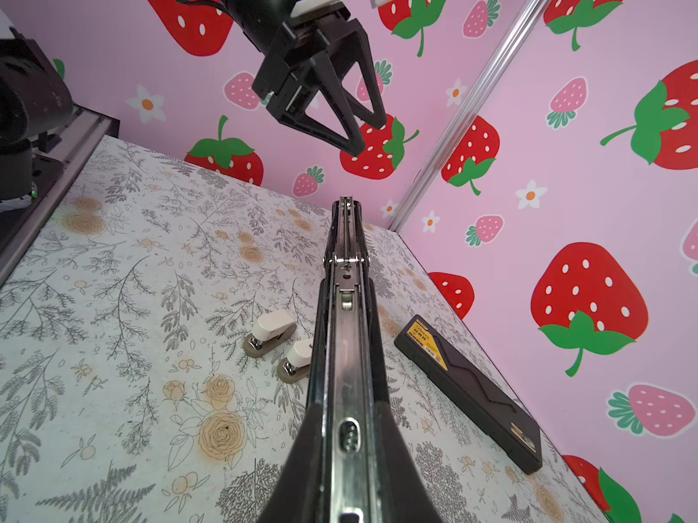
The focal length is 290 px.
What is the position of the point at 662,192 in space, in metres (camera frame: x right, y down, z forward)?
(0.509, -0.106, 0.473)

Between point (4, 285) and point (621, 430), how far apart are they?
0.796 meters

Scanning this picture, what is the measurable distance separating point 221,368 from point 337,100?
0.872 feet

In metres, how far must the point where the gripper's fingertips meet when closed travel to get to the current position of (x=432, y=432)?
0.350

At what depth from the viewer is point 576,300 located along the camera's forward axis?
542 mm

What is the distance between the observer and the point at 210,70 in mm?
558

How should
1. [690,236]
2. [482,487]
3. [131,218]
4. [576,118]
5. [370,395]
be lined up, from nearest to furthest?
[370,395], [482,487], [131,218], [690,236], [576,118]

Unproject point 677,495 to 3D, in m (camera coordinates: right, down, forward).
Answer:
(0.451, 0.301, 0.410)

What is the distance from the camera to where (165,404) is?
256 mm

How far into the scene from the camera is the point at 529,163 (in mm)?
655

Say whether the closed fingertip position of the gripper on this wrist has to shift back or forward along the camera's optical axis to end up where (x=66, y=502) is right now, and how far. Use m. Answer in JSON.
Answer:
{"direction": "forward", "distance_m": 0.094}

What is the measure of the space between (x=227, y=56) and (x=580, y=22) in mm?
737

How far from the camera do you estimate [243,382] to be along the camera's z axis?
12.06 inches

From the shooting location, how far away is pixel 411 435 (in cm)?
36.5

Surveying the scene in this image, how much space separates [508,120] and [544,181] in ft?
0.607

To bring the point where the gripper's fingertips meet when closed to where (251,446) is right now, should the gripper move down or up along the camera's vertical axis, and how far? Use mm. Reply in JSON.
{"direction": "down", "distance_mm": 106}

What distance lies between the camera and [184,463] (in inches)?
9.21

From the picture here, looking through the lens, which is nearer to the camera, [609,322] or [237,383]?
[237,383]

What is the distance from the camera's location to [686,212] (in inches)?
17.66

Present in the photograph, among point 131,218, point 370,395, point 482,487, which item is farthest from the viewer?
point 131,218

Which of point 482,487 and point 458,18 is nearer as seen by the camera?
point 482,487

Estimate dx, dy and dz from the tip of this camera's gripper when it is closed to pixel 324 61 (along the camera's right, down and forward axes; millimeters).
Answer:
(-17, -188, 120)

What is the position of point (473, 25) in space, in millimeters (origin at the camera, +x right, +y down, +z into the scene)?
(291, -518, 673)

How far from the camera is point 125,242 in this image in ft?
1.193

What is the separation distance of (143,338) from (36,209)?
8.02 inches

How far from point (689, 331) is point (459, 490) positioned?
1.331 ft
